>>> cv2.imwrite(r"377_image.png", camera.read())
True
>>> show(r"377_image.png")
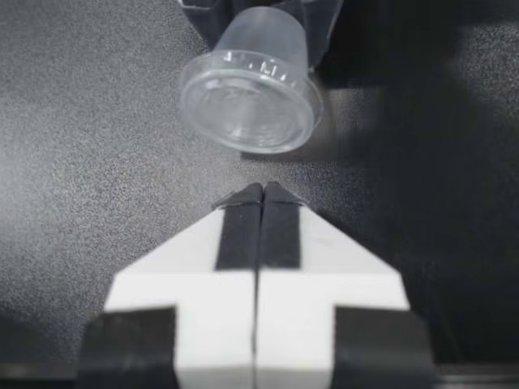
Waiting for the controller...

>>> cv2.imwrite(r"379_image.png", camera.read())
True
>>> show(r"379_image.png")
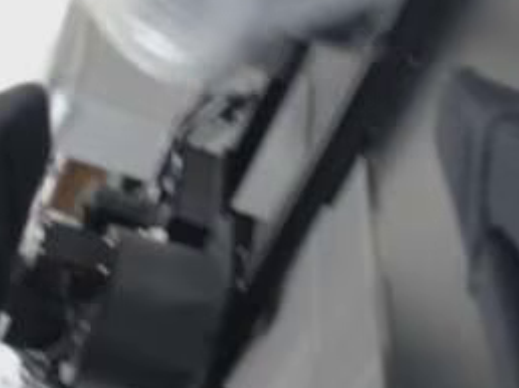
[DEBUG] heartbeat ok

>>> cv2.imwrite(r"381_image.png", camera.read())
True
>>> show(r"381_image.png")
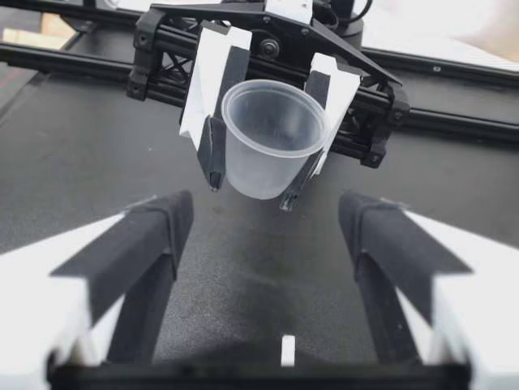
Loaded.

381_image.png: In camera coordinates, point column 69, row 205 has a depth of 45.1 cm.
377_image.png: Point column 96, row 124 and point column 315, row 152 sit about 9.4 cm from each other.
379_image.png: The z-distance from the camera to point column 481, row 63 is 54.9 cm.
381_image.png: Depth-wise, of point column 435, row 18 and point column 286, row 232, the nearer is point column 286, row 232.
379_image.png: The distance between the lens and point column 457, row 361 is 47.2 cm.
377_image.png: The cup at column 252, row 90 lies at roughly 12.5 cm from the camera.
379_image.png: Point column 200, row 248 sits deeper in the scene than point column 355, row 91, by 15.2 cm.
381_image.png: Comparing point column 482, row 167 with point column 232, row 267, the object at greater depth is point column 482, row 167.
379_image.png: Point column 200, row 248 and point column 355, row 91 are 19.8 cm apart.
